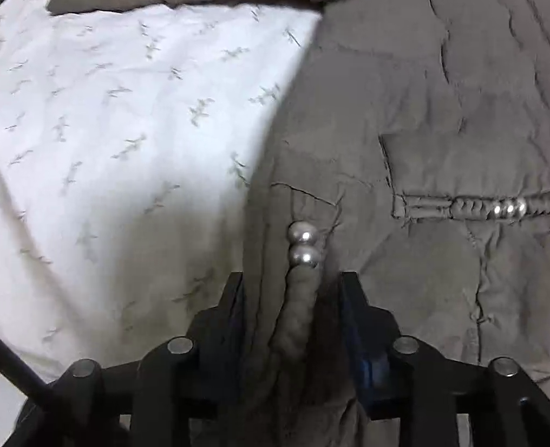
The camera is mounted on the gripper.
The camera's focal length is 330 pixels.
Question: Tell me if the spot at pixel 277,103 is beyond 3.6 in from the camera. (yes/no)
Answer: yes

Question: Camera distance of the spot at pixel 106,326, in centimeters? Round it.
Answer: The spot at pixel 106,326 sits about 17 cm away.

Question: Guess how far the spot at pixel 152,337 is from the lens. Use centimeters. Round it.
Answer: Around 16 cm.

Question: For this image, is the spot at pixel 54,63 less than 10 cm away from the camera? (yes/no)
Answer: no

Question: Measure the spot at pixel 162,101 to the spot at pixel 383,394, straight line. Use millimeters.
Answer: Approximately 235 mm.

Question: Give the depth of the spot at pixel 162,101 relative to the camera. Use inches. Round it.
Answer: The depth is 9 in.

